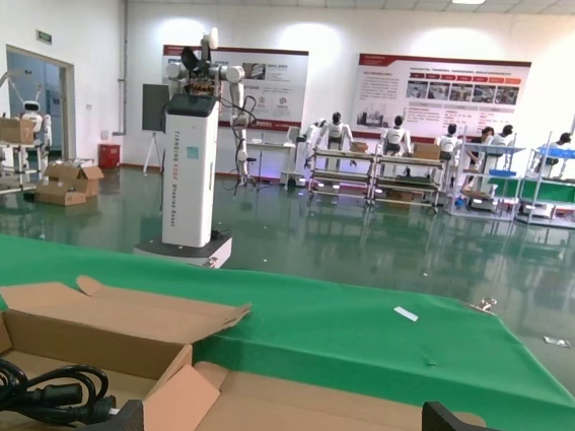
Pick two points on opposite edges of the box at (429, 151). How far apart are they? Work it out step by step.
Actual size ≈ 34.2 cm
Opposite edges: (414, 150), (439, 152)
Size in the image = √((439 - 414)² + (152 - 150)²) = 25 px
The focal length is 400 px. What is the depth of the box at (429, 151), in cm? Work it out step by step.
Depth = focal length × actual size / size in the image = 400 × 34.2 / 25 = 547.2 cm
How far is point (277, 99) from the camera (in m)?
6.309
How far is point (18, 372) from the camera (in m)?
0.358
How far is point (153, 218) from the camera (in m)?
4.327
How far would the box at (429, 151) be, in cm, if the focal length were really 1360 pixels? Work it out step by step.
Depth = focal length × actual size / size in the image = 1360 × 34.2 / 25 = 1860.5 cm
